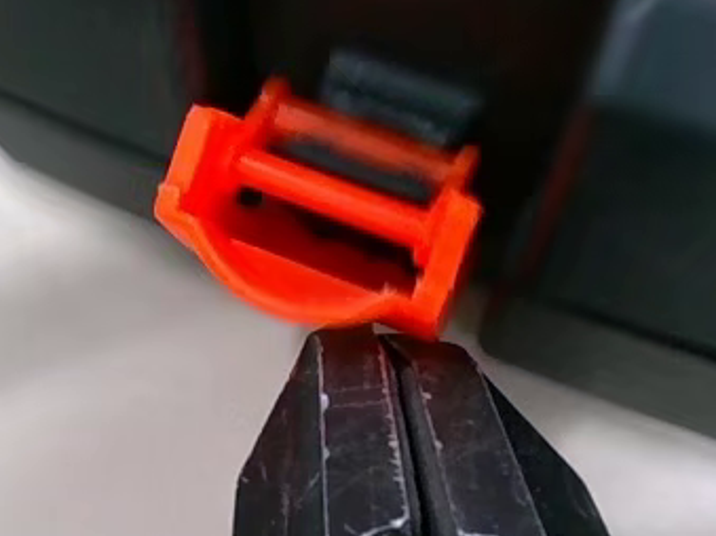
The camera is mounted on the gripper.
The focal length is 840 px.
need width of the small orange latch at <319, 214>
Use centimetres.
In reality, the small orange latch at <319, 214> is 1.9 centimeters wide.
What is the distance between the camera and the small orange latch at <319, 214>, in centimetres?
The distance from the camera to the small orange latch at <319, 214> is 8.3 centimeters.
